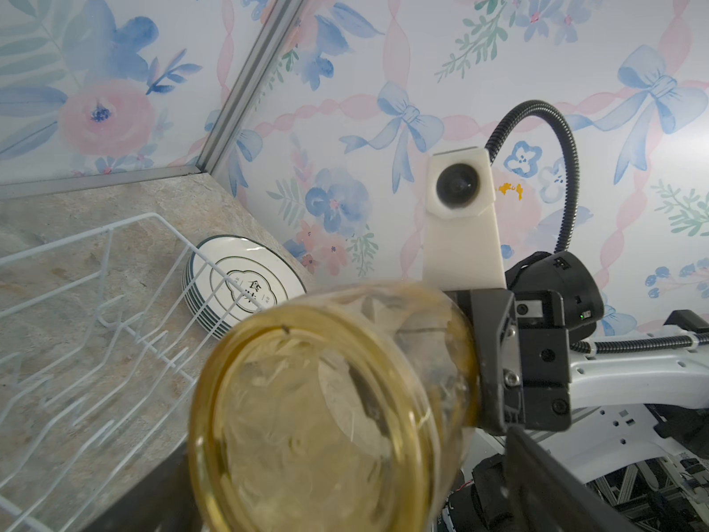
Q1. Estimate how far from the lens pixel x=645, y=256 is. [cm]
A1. 56.3 centimeters

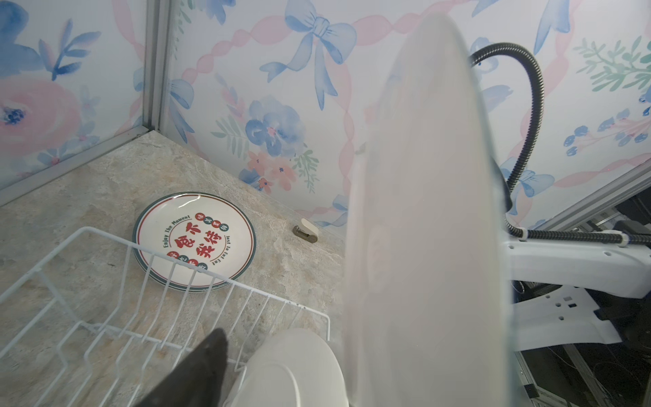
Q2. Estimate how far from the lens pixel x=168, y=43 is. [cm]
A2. 48.7 centimeters

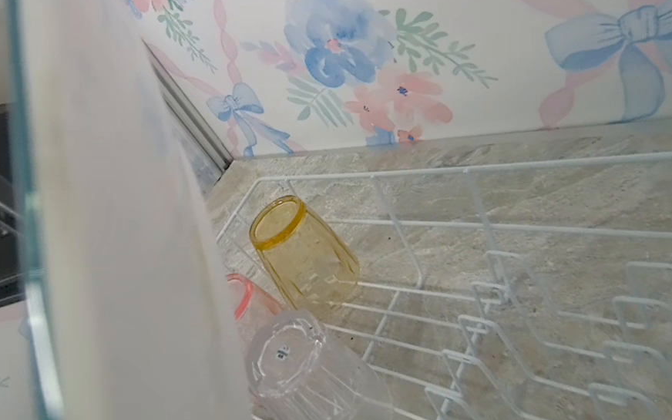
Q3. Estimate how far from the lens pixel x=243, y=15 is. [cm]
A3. 69.5 centimeters

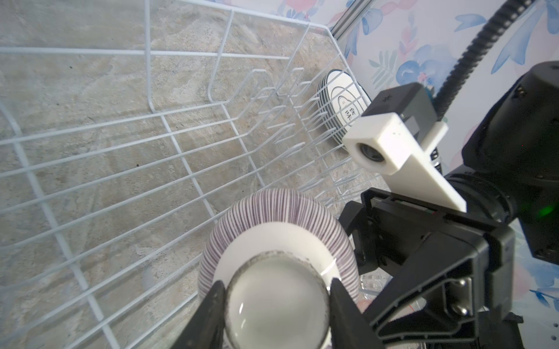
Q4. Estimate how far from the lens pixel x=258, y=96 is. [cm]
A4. 34.3 centimeters

